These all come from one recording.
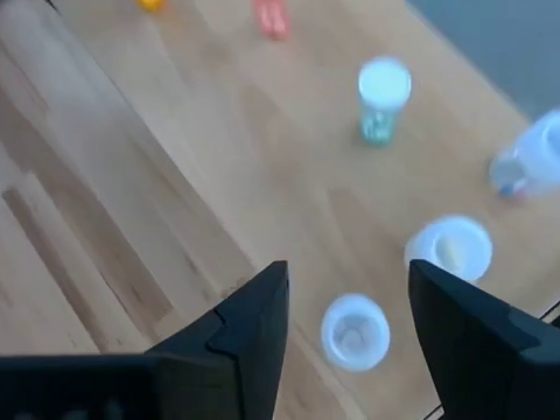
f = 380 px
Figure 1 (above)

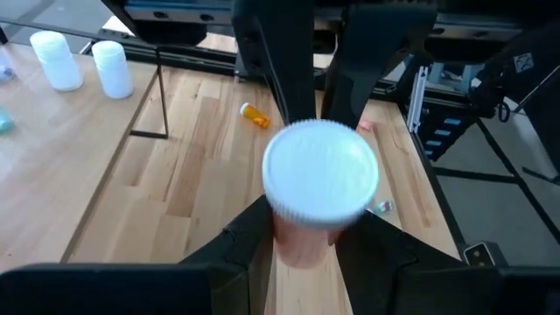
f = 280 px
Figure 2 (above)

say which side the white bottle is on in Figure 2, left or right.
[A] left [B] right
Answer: [A]
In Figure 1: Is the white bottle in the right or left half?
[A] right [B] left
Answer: [A]
